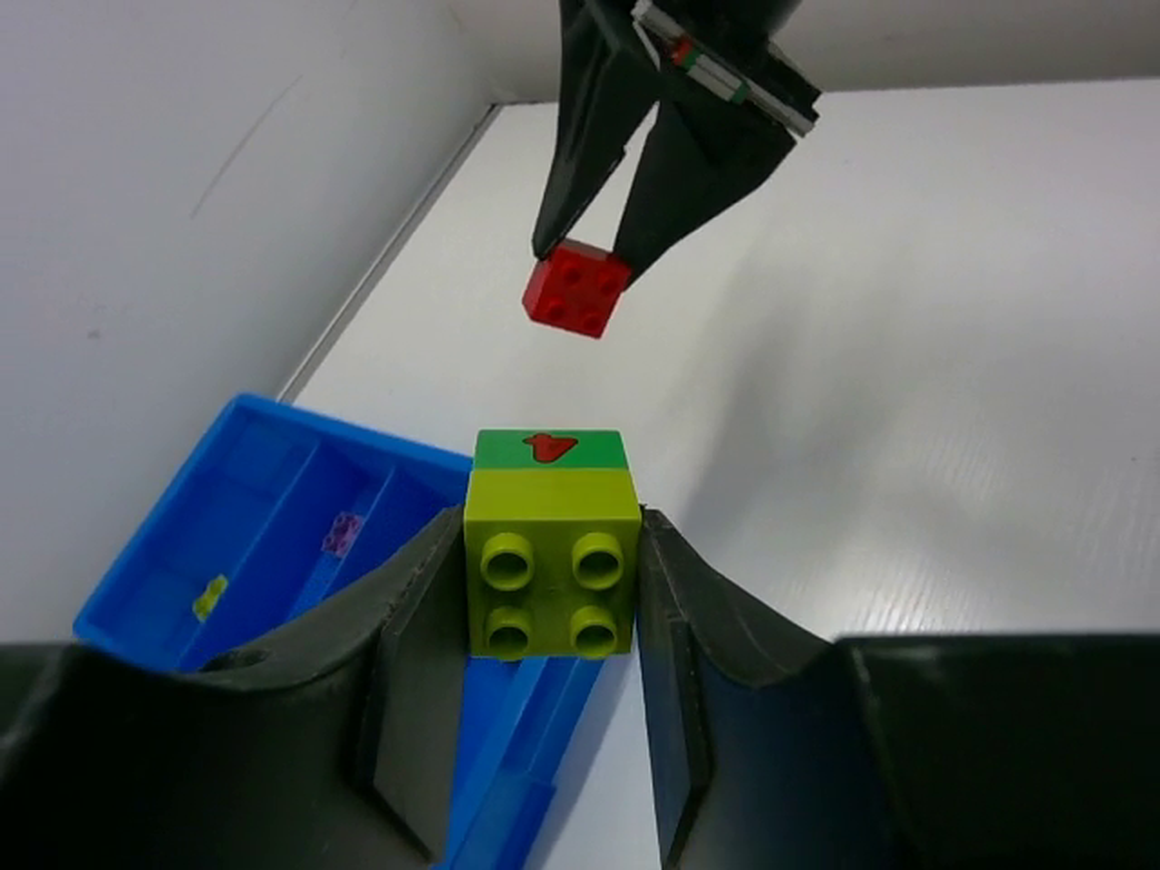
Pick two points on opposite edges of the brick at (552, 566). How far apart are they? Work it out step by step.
Physical size ~ 3.5 cm
Edge pixels: (552, 468), (552, 655)
Size in pixels = 655 - 468 = 187 px
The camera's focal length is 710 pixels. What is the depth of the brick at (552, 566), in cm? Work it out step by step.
Depth = focal length * physical size / size in pixels = 710 * 3.5 / 187 = 13.3 cm
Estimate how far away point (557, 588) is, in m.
0.128
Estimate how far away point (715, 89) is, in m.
0.238
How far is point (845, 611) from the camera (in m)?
0.369
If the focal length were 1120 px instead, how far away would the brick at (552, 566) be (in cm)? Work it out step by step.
Depth = focal length * physical size / size in pixels = 1120 * 3.5 / 187 = 21.0 cm
